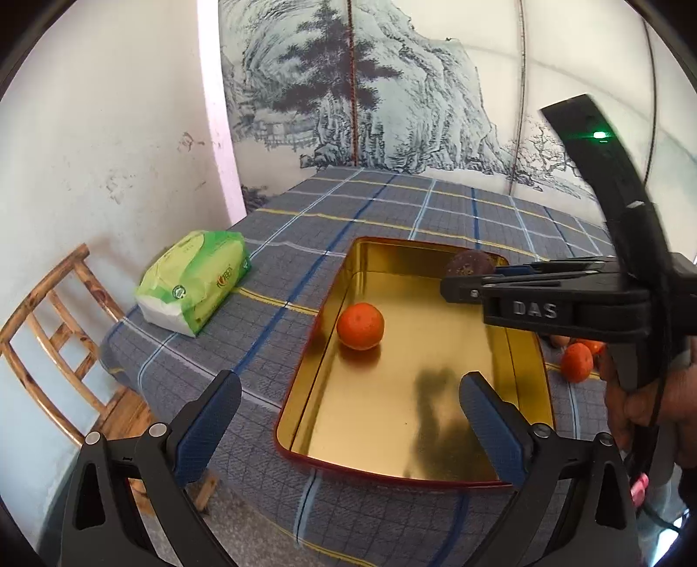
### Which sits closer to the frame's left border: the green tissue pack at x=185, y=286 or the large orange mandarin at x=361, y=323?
The green tissue pack.

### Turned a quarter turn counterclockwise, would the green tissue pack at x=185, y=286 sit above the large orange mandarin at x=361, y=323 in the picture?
No.

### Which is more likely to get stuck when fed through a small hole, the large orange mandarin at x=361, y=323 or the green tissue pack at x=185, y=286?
The green tissue pack.

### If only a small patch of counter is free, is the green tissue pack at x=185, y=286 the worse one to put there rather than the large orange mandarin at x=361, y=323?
Yes.

